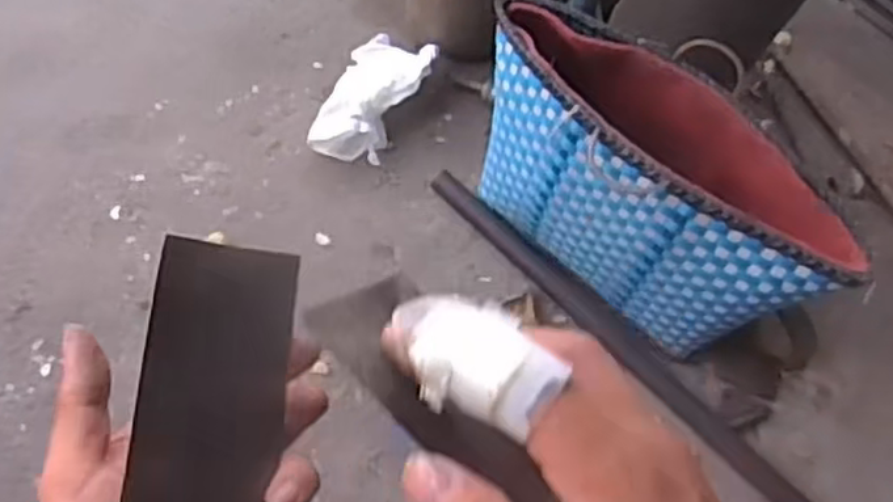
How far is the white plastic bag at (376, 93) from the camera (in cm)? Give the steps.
Endpoints: (401, 47), (337, 160)
Actual size ≈ 24.2 cm
Size in pixels = √((401 − 337)² + (160 − 47)²) = 130 px
Focal length ≈ 890 px
Depth = focal length × actual size / size in pixels = 890 × 24.2 / 130 = 165.7 cm
